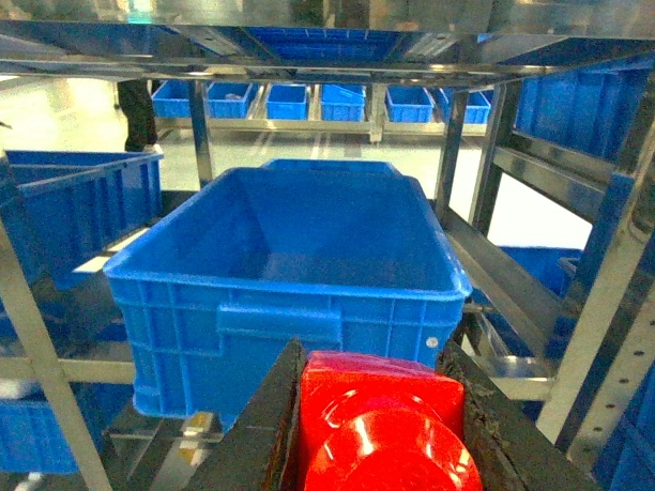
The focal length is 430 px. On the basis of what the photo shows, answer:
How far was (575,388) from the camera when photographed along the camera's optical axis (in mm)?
508

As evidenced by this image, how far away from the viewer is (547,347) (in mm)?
550

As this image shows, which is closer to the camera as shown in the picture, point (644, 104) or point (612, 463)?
point (644, 104)

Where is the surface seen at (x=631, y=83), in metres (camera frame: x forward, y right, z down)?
(0.702, 0.494, -0.263)

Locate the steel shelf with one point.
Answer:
(13, 280)

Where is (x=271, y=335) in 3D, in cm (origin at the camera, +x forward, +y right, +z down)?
(35.3, -4.7, 7.4)

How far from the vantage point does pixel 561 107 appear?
0.918 metres

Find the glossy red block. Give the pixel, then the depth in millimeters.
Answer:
(382, 433), 66 millimeters

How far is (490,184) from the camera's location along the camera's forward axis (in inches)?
43.33

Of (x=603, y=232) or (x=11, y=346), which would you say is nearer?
(x=603, y=232)

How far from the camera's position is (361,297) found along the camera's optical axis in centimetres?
34.5

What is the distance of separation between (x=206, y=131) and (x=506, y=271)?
0.807 meters

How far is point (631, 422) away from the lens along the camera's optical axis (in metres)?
0.657

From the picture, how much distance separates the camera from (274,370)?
0.081 meters

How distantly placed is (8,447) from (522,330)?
0.943 m

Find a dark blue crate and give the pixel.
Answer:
(303, 248)

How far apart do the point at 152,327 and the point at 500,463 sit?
361 mm

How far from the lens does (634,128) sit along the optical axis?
41.0 cm

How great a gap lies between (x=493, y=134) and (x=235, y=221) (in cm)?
69.4

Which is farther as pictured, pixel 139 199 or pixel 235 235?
pixel 139 199
